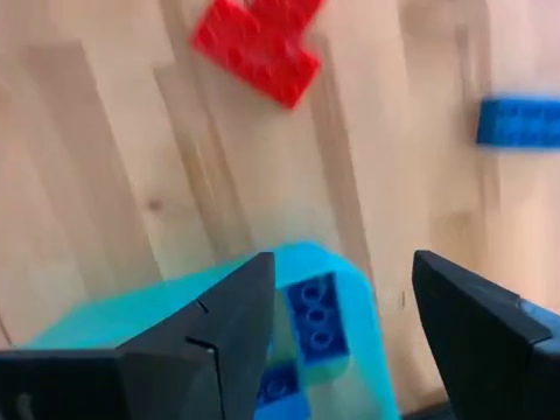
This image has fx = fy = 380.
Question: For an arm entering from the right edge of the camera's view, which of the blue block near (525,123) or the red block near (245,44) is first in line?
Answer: the blue block

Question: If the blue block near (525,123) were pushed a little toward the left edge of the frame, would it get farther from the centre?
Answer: no

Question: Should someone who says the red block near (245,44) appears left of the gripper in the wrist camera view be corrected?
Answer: no

